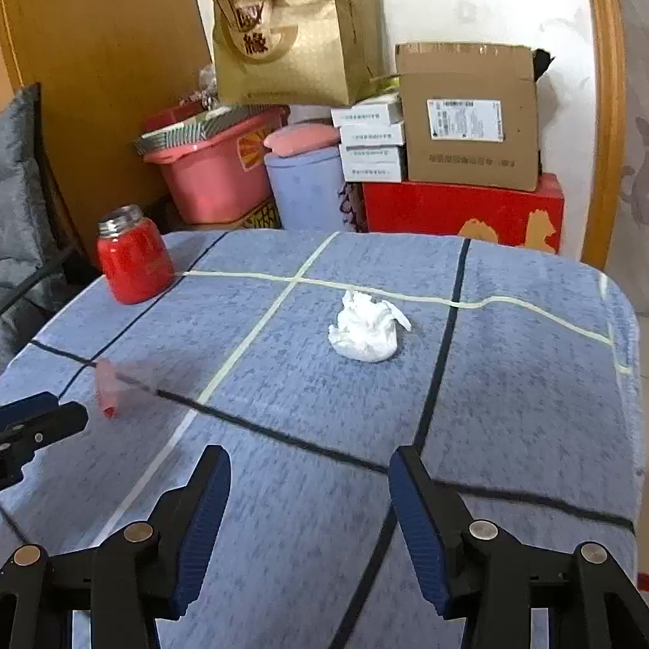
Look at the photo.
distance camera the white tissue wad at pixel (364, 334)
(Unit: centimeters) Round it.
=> approximately 27 cm
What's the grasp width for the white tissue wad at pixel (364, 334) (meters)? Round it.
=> approximately 0.05 m
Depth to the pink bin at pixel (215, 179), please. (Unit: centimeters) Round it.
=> approximately 74 cm
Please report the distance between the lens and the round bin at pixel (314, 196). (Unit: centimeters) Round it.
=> approximately 76 cm
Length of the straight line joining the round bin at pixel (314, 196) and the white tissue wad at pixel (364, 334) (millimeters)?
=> approximately 582 mm
